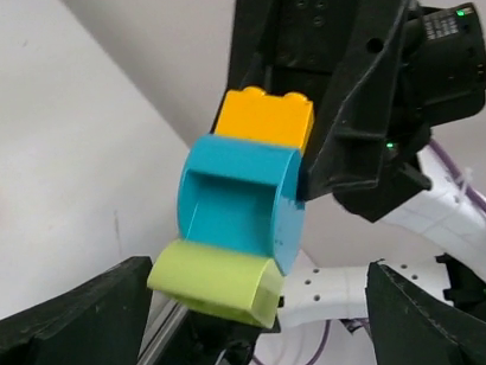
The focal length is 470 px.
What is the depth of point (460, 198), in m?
0.39
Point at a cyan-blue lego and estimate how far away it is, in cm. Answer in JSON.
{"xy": [240, 205], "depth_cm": 14.7}
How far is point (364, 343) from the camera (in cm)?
92.1
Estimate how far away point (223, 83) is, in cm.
75.0
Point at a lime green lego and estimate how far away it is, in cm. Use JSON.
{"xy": [225, 285], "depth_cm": 13.5}
